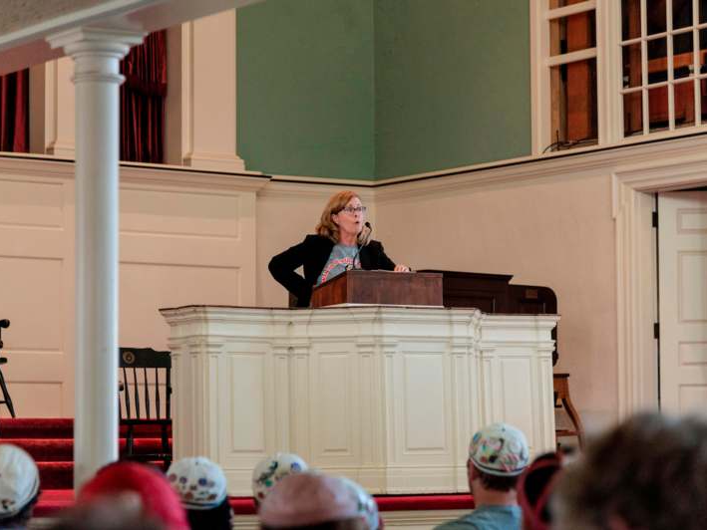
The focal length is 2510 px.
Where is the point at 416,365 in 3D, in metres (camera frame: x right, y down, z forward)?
(0.32, 0.50, 12.64)

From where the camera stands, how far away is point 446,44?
20626 millimetres

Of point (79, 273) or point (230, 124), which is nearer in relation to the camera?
point (79, 273)

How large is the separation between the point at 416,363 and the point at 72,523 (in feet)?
34.9

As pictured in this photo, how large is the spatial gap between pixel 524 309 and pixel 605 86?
7.05 feet

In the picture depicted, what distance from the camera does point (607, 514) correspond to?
228 centimetres

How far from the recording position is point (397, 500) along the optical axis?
12037mm

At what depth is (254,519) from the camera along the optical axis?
11629 mm

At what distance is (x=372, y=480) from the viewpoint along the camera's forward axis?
40.6ft

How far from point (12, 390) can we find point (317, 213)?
3.75 metres

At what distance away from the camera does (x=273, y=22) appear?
824 inches

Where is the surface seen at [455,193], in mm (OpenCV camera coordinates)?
(817, -573, 20170)

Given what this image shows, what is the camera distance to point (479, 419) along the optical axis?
1304 cm

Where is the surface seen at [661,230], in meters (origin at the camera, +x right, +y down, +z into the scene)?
(2.23, -0.25, 18.19)

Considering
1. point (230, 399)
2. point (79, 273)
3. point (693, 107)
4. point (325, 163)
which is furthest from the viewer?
point (325, 163)

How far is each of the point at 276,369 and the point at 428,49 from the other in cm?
861

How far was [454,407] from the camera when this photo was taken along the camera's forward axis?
502 inches

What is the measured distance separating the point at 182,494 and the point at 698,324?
41.2ft

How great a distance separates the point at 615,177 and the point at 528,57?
1.66m

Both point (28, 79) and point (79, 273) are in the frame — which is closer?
point (79, 273)

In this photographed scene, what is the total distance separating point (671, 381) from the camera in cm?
1799

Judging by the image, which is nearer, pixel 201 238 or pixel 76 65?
pixel 76 65

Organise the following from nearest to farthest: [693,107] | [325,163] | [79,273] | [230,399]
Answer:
[79,273] < [230,399] < [693,107] < [325,163]
